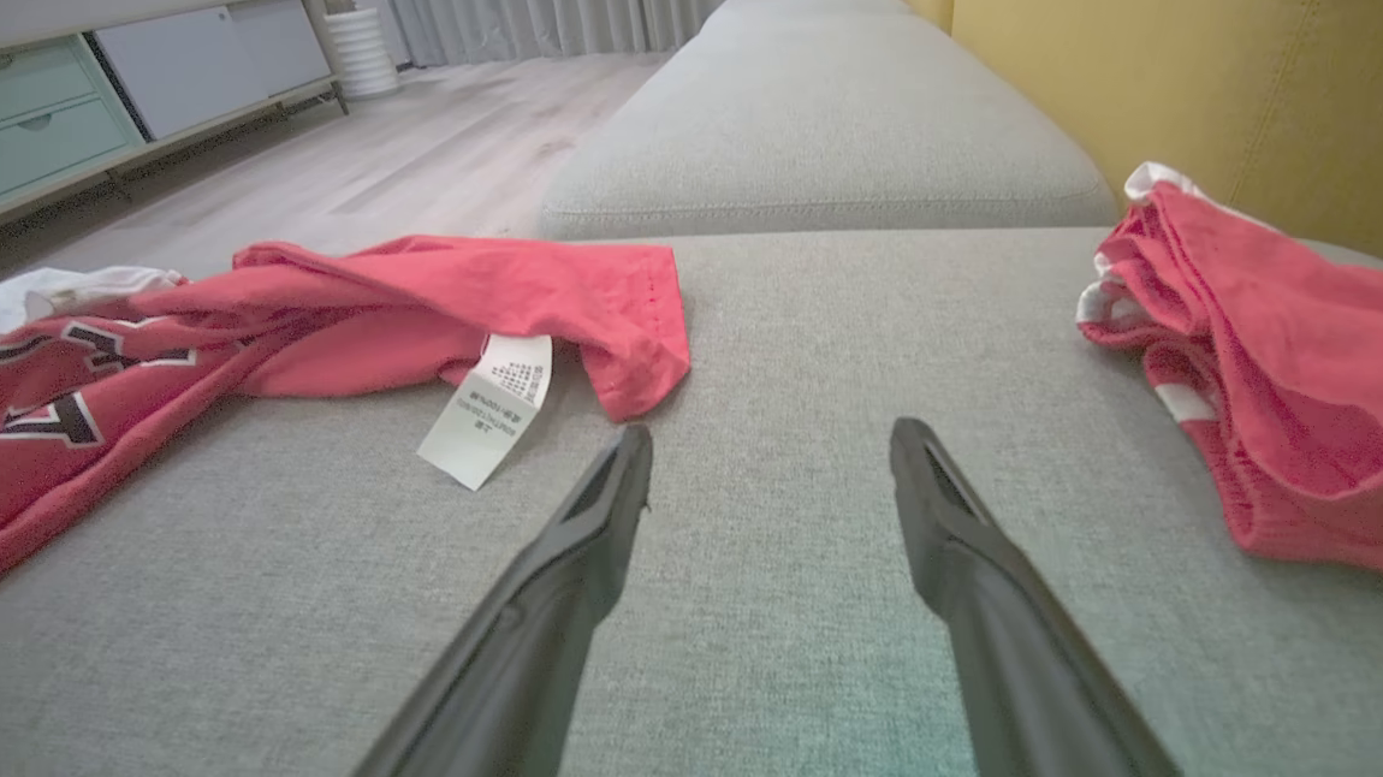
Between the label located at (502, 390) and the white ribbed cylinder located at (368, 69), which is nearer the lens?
The label.
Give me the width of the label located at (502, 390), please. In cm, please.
About 2.6cm.
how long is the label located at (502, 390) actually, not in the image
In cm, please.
About 5.6cm.
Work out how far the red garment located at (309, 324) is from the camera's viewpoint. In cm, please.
About 23.5cm.
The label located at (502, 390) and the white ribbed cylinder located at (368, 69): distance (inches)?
About 135.1in.
